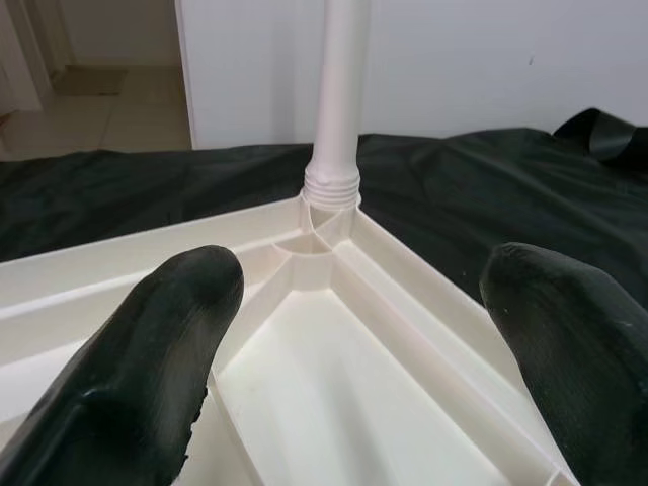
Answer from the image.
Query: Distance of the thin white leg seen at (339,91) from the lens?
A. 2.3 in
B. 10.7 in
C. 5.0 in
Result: B
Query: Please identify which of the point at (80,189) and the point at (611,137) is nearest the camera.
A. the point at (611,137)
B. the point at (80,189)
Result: B
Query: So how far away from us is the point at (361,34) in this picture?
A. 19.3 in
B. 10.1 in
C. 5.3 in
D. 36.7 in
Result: B
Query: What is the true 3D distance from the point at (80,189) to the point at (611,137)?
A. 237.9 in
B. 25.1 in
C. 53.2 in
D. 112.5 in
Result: B
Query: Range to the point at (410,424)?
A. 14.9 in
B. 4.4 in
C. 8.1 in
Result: C
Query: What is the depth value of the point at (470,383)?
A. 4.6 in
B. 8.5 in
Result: B
